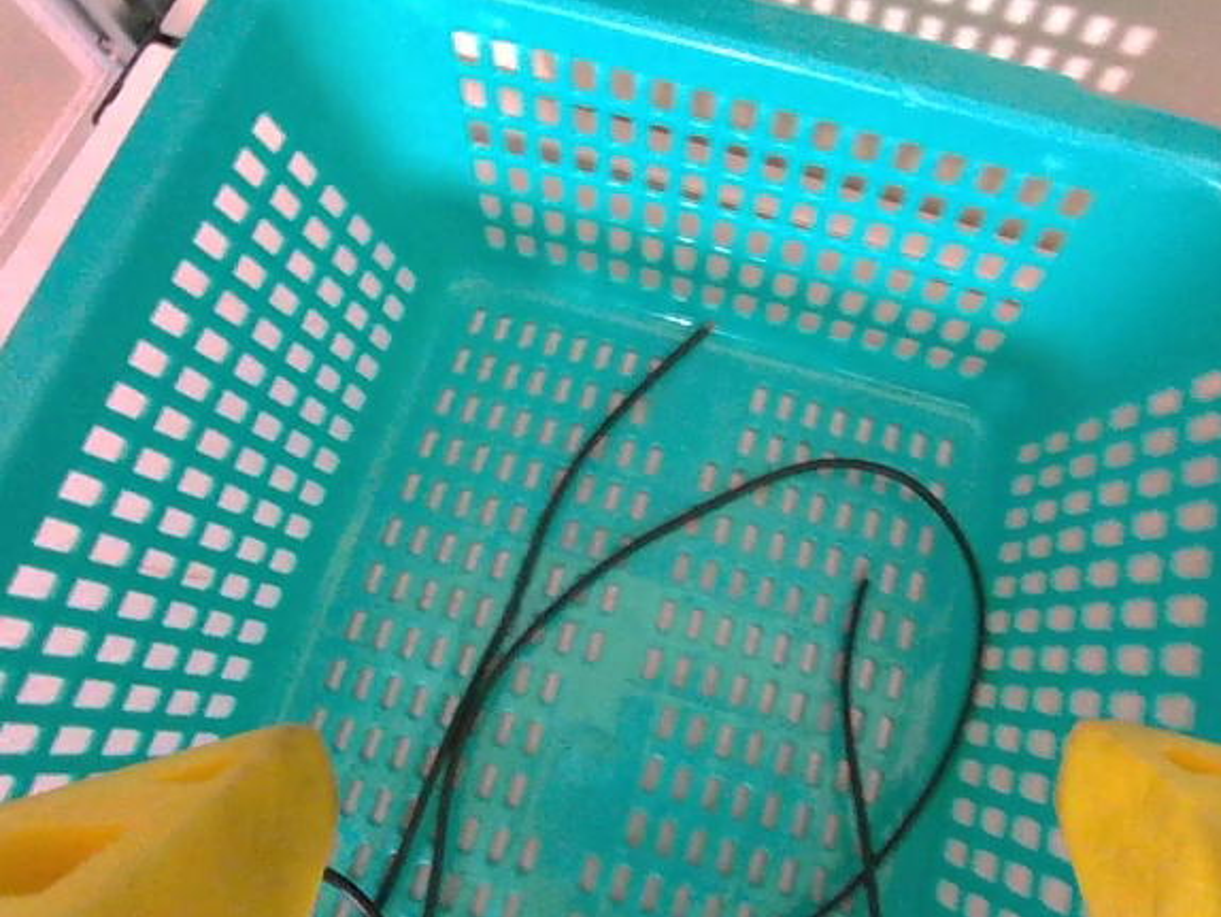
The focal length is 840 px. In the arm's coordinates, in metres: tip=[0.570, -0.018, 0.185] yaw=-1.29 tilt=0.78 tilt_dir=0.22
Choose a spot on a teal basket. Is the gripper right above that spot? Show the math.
Teal basket: at (1194, 224)
Where the gripper would land: (667, 751)
Offset right in the picture ≈ 0.119 m
Offset up in the picture ≈ 0.112 m
Picture right, in the arm's axes = (cos(yaw), sin(yaw)) = (cos(-1.29), sin(-1.29)) = (0.277, -0.961)
Picture up, in the arm's axes = (-sin(yaw), cos(yaw)) = (0.961, 0.277)
Move = offset right × picture right + offset up × picture up = 0.119 × (0.277, -0.961) + 0.112 × (0.961, 0.277) = (0.141, -0.083) m
Target = tip + move = (0.570, -0.018) + (0.141, -0.083) = (0.711, -0.101) m
Distance to move = √(0.141² + (-0.083)²) = 0.164 m
Lined up (within 0.02 m)? 0.164 ≥ 0.02, so no
